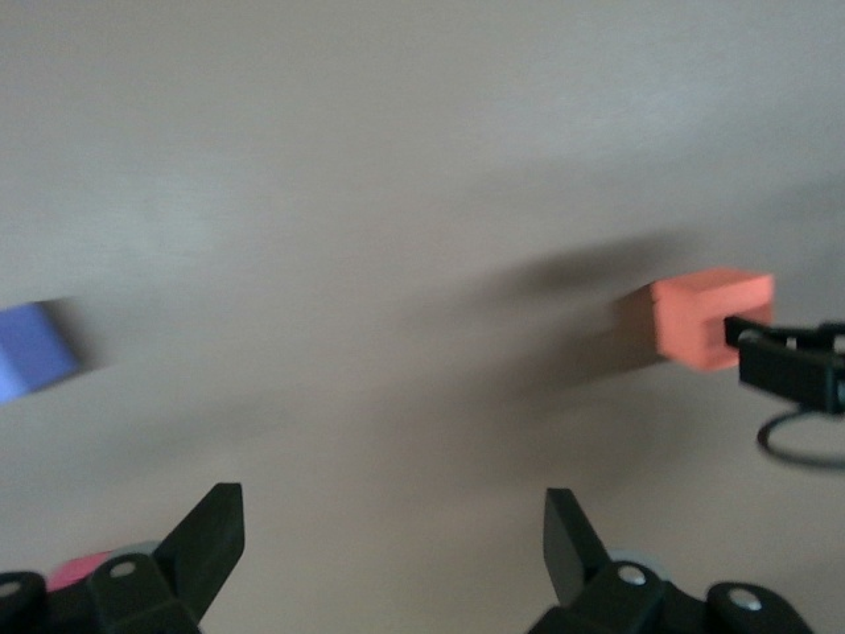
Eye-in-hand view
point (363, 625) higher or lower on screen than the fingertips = Lower.
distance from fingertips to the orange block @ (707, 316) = 30.2 centimetres.
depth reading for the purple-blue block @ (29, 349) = 36.4 centimetres.
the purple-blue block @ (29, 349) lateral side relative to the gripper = Left.
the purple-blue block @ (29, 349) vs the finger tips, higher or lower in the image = Higher.
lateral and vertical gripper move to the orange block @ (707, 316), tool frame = Right by 21.2 centimetres, then up by 4.9 centimetres.
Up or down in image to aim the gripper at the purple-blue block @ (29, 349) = Up.
